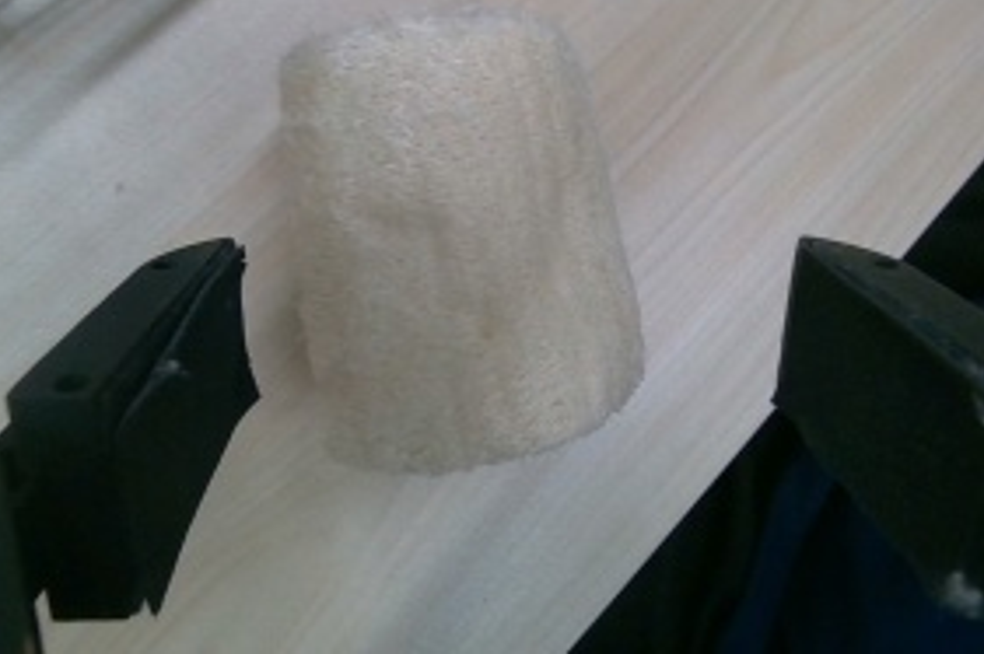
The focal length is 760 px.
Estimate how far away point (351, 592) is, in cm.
18.1
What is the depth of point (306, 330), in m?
0.142
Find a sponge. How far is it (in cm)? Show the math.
Pixel: (453, 250)
Opposite edges: (402, 18), (501, 459)
Size in pixels = sqrt((501 - 402)^2 + (459 - 18)^2) = 452 px
Physical size ≈ 7.4 cm
Distance from the camera = focal length * physical size / size in pixels = 760 * 7.4 / 452 = 12.4 cm
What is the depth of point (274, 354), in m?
0.175
